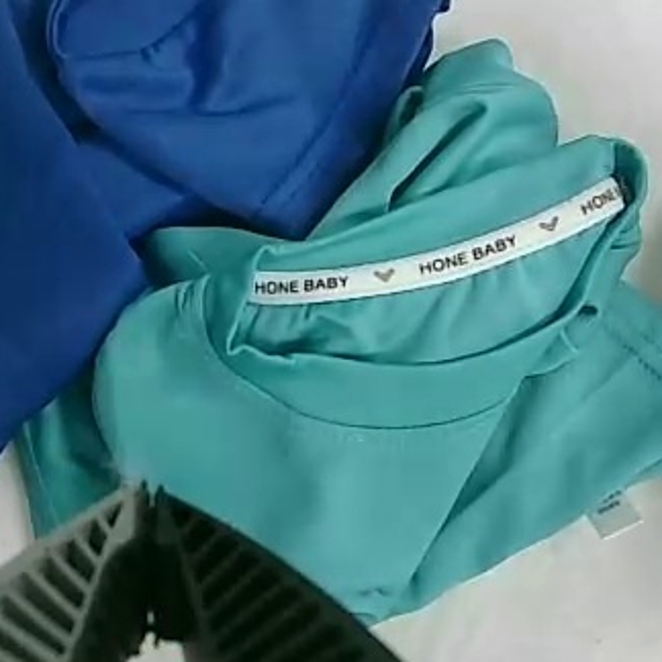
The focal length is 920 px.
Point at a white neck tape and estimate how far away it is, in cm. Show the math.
Position in the image: (462, 260)
Edge pixels: (255, 304), (624, 205)
Span in the image = √((624 − 255)² + (304 − 205)²) = 382 px
True span ≈ 11.0 cm
Depth = focal length × true span / span in the image = 920 × 11.0 / 382 = 26.5 cm
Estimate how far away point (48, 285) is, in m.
0.295
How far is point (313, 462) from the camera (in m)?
0.267
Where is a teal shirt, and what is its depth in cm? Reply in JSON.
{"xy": [395, 440], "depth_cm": 26.6}
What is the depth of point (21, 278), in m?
0.299
